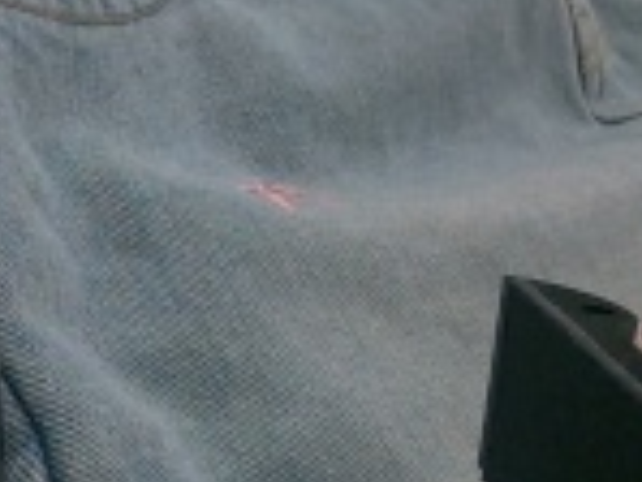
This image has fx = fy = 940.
viewer distance to pixel column 66, row 441: 11.1 cm
pixel column 264, row 264 compared to pixel column 575, row 40, nearer: pixel column 264, row 264
direct distance pixel column 264, row 264–pixel column 247, row 273: 0.5 cm
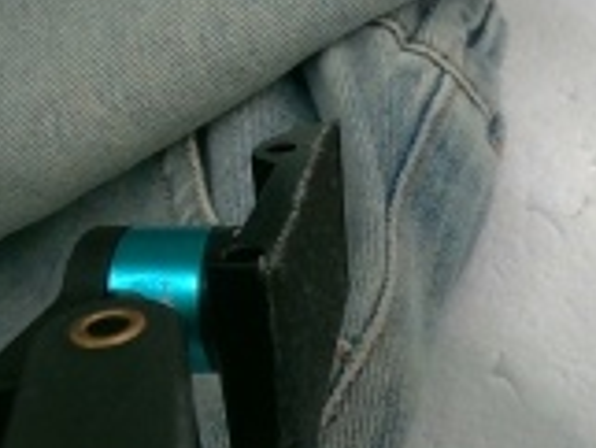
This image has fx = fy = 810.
viewer distance to pixel column 531, row 98: 18.7 cm
pixel column 149, row 286 compared to pixel column 538, row 146, nearer: pixel column 149, row 286
direct distance pixel column 394, row 90–pixel column 286, row 224: 7.4 cm
